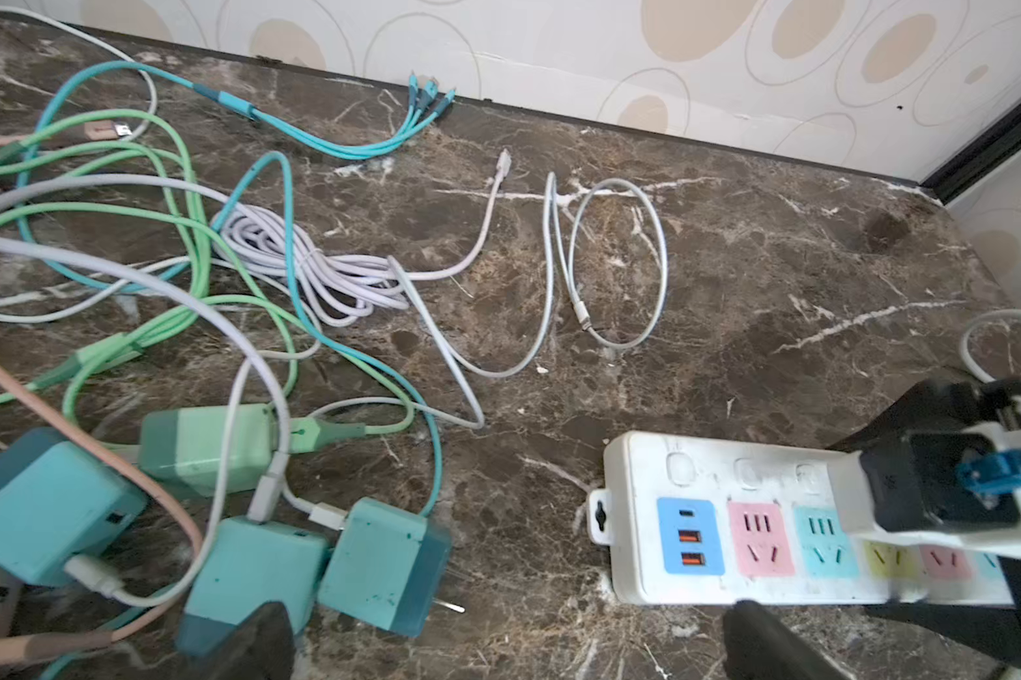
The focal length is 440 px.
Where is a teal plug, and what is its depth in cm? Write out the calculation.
Pixel: (384, 570)
Edges: (336, 545), (439, 586)
Size in the image = √((439 - 336)² + (586 - 545)²) = 111 px
Real size ≈ 4.5 cm
Depth = focal length · real size / size in the image = 440 · 4.5 / 111 = 17.8 cm
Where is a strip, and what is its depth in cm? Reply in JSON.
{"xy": [685, 530], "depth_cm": 21.6}
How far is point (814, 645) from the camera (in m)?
0.243
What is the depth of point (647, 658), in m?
0.217
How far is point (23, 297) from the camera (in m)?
0.219
